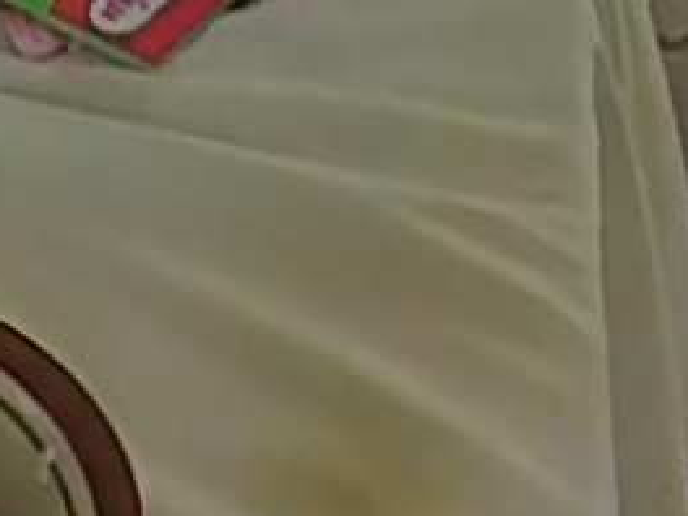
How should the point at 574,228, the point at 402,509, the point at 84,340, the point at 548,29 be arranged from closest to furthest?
the point at 402,509 < the point at 84,340 < the point at 574,228 < the point at 548,29

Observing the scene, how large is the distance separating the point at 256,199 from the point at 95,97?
0.08 meters

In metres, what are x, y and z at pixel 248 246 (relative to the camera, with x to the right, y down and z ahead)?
(-0.023, -0.003, 0.466)

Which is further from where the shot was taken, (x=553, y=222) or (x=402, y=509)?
(x=553, y=222)

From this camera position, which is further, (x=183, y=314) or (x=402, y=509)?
(x=183, y=314)

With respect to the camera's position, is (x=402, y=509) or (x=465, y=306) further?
(x=465, y=306)

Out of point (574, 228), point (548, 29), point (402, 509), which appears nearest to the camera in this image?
point (402, 509)

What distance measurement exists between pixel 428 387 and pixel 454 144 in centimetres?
9.5

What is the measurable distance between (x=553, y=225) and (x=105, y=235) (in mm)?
115

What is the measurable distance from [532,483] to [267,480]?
0.06m

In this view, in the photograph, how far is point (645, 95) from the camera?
68.8 cm

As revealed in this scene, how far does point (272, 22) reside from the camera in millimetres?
560

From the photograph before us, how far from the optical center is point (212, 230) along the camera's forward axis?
469mm

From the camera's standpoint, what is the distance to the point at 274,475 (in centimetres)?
41.8

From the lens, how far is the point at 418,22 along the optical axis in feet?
1.83

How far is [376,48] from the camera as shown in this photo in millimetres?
553

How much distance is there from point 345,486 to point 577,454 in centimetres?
5.2

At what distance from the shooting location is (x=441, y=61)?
542 millimetres

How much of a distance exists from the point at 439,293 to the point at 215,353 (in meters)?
0.06

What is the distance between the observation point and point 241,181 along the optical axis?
0.49m

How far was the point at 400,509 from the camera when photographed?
40.8cm

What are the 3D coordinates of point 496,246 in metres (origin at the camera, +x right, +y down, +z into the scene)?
(0.038, -0.003, 0.477)

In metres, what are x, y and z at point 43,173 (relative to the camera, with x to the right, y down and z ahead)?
(-0.079, -0.022, 0.495)
